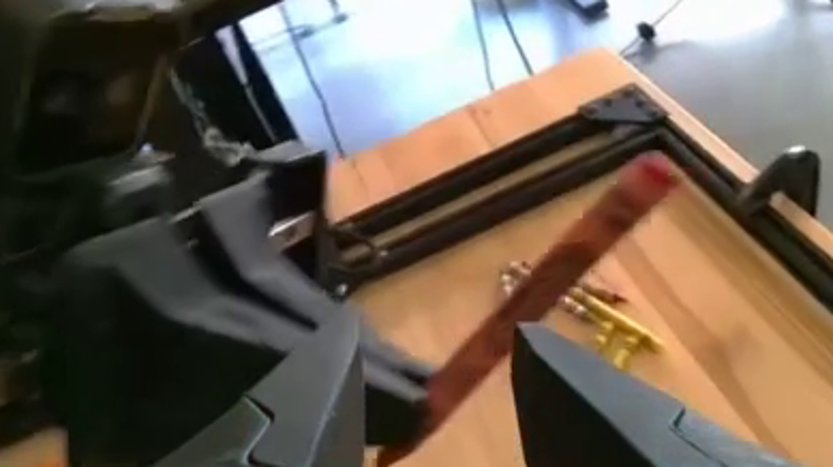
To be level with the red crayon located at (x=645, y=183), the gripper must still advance 0.9 in.
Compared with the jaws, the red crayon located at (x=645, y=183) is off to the right.
